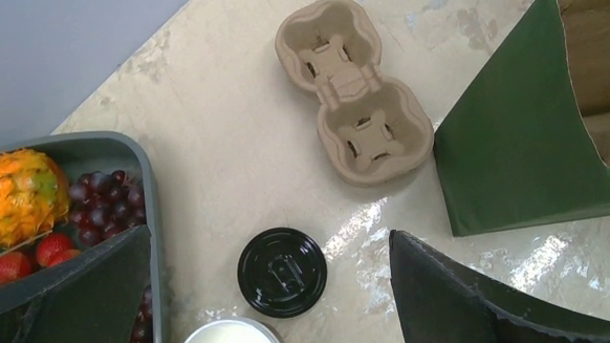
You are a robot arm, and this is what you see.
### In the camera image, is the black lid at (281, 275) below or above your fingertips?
below

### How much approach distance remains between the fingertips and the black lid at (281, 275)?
12 cm

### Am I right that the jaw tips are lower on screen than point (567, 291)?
no

